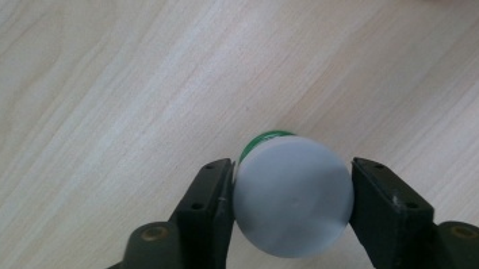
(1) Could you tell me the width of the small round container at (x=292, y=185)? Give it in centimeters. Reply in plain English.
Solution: The small round container at (x=292, y=185) measures 3.7 centimeters across.
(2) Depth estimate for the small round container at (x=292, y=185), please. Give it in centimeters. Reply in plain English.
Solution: From the viewpoint of this photo, the small round container at (x=292, y=185) is 8.9 centimeters away.
